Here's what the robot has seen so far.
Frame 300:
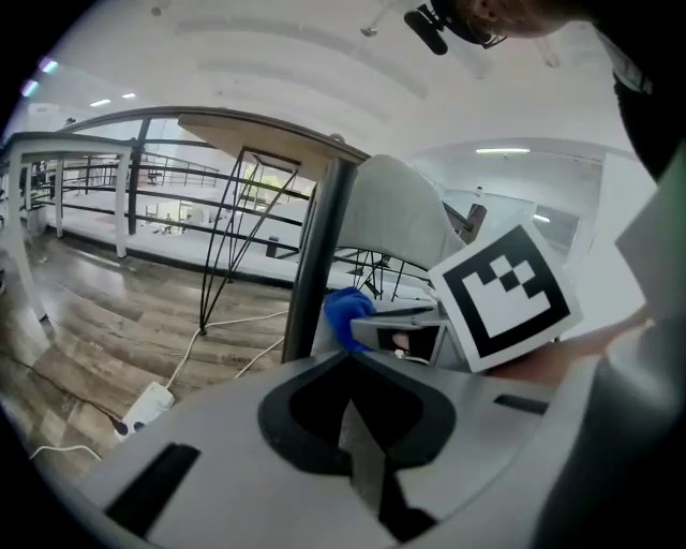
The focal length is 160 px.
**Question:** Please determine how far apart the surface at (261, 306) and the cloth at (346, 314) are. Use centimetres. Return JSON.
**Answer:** {"result_cm": 79.9}

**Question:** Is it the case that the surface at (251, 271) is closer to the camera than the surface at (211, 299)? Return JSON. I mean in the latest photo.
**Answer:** {"result": false}

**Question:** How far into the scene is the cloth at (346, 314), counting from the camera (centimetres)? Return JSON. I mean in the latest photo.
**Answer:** {"result_cm": 19.1}

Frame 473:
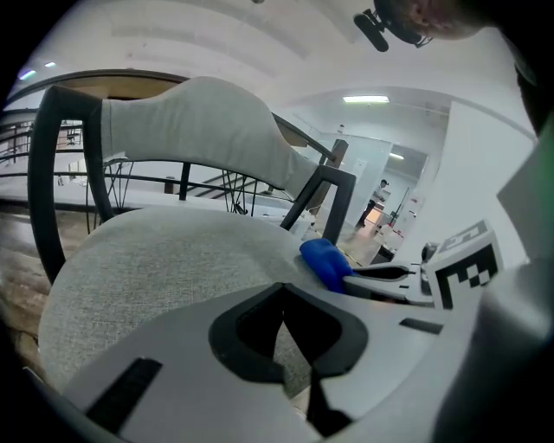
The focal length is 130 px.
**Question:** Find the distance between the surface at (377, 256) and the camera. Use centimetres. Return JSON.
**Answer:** {"result_cm": 149.5}

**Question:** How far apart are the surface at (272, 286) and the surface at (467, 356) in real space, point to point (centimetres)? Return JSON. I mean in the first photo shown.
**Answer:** {"result_cm": 109.9}

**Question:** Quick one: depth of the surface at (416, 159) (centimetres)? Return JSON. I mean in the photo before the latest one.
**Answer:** {"result_cm": 272.0}

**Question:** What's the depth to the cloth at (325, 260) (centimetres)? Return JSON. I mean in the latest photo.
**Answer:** {"result_cm": 19.3}

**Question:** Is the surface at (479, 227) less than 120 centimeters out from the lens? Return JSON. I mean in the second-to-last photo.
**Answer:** {"result": false}

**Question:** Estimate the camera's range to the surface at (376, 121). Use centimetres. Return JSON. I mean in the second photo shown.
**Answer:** {"result_cm": 239.3}

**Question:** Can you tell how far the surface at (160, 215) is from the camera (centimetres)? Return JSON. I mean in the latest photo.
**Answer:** {"result_cm": 20.1}

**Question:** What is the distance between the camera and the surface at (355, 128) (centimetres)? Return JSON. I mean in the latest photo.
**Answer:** {"result_cm": 291.3}

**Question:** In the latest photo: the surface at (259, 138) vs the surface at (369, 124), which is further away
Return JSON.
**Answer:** {"result": "surface at (369, 124)"}

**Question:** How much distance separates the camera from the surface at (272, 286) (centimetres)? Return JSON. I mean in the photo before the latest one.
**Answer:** {"result_cm": 102.1}

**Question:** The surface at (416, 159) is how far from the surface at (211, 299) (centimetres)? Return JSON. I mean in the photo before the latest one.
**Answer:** {"result_cm": 382.0}

